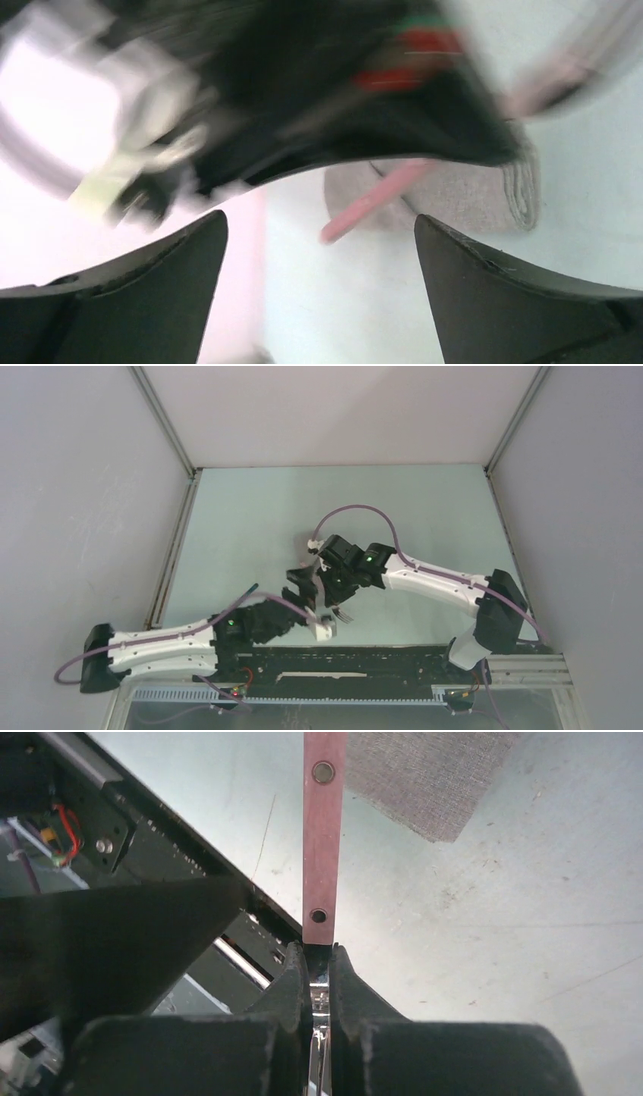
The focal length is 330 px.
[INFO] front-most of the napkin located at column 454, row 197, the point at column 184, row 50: point at column 184, row 50
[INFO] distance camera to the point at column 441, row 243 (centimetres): 12
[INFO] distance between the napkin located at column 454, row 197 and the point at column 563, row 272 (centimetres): 9
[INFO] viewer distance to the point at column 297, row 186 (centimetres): 60
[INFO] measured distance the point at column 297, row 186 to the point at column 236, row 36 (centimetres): 52
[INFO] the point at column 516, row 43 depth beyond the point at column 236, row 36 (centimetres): 17
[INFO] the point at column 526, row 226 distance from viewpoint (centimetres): 25
